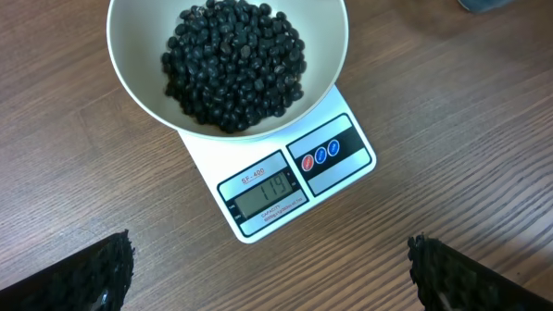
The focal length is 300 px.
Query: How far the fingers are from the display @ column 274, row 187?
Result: 0.183 m
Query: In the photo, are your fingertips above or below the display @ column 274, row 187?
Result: below
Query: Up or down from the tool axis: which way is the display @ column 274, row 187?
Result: down
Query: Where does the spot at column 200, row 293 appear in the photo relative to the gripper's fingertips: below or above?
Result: below
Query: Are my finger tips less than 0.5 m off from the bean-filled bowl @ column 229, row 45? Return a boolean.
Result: true
